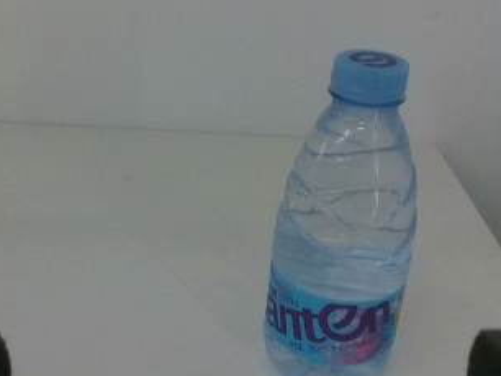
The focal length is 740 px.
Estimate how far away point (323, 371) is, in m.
0.36
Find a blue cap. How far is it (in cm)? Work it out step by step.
Position in the image: (369, 74)
Edges: (332, 71), (404, 83)
Size in pixels = sqrt((404 - 332)^2 + (83 - 71)^2) = 73 px
Physical size ≈ 3.0 cm
Distance = focal length * physical size / size in pixels = 740 * 3.0 / 73 = 30.4 cm
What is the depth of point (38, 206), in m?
0.52
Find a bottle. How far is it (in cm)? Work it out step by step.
Position in the image: (347, 218)
Edges: (279, 211), (413, 231)
Size in pixels = sqrt((413 - 279)^2 + (231 - 211)^2) = 135 px
Physical size ≈ 6.2 cm
Distance = focal length * physical size / size in pixels = 740 * 6.2 / 135 = 34.0 cm
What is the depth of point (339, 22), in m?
0.62
